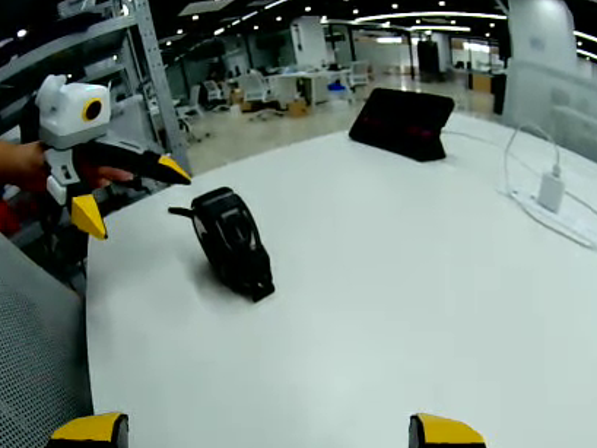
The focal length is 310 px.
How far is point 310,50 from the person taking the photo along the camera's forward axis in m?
5.224

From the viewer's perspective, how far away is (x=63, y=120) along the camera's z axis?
0.231 meters

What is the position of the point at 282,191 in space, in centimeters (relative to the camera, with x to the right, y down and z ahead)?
(-2.4, -4.8, 46.4)

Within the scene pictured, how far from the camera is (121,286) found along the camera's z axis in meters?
0.314

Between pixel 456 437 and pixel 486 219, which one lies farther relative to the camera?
pixel 486 219

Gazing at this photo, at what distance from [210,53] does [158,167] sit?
6.025m

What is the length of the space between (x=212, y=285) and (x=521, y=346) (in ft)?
0.965

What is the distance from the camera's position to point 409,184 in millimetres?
444

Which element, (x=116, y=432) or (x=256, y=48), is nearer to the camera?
(x=116, y=432)

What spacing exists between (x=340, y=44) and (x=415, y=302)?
626.2cm

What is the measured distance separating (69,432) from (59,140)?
0.288 m

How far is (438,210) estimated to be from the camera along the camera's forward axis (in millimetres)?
373

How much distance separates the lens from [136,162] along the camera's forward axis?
12.19 inches

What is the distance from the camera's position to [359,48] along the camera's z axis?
207.52 inches

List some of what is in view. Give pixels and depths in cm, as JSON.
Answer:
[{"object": "tape measure", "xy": [231, 238], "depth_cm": 26.4}]

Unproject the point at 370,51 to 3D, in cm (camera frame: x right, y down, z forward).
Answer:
(144.1, -337.7, 525.5)

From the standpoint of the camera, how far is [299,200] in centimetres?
43.1

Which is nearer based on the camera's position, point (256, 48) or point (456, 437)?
point (456, 437)
